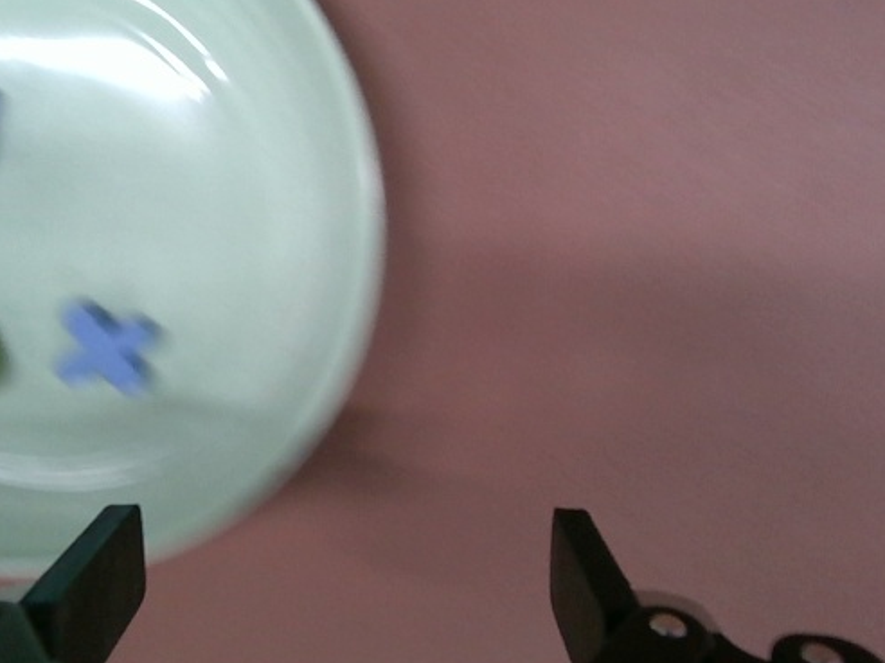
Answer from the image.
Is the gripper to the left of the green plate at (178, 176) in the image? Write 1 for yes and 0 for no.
0
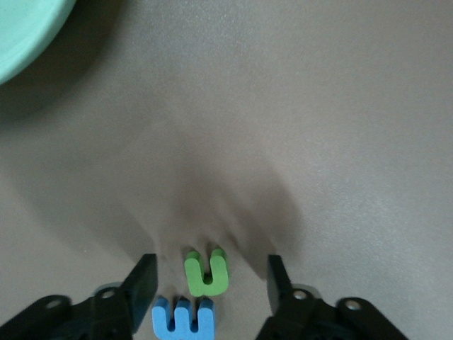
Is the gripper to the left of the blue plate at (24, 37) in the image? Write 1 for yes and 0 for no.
0
